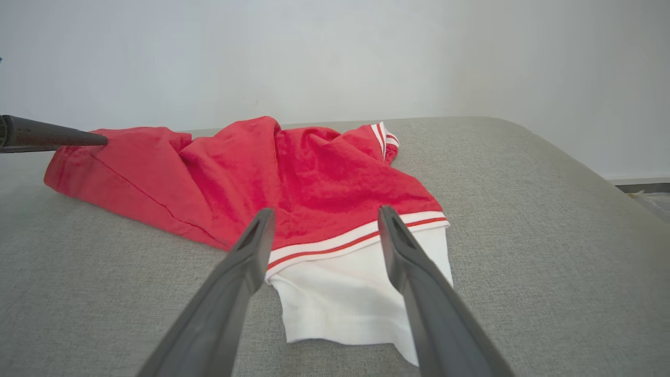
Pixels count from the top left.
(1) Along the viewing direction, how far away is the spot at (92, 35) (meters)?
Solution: About 0.503m
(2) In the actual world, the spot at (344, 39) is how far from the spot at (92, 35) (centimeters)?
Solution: About 52.6cm
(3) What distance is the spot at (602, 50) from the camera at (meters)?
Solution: About 0.533m
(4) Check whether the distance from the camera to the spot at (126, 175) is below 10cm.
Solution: Nope
